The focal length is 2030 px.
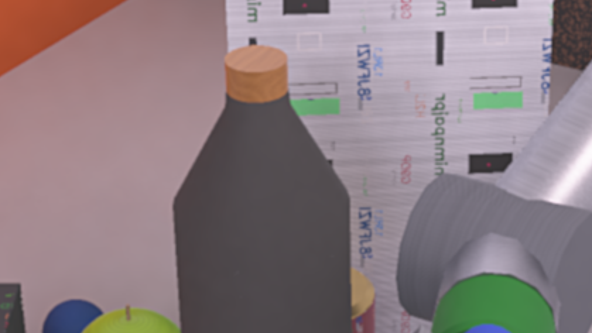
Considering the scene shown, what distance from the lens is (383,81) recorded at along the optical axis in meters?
1.120

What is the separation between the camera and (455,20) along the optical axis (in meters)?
1.104

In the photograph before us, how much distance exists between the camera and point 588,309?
1.058 m

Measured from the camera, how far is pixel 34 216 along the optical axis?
146.9 cm

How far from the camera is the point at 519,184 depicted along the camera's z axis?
1.048 metres

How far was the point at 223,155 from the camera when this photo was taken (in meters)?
0.972

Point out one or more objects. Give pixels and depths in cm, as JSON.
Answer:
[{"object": "ball", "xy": [67, 328], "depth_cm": 127.2}]

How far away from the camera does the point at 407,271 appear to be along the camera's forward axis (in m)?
1.045
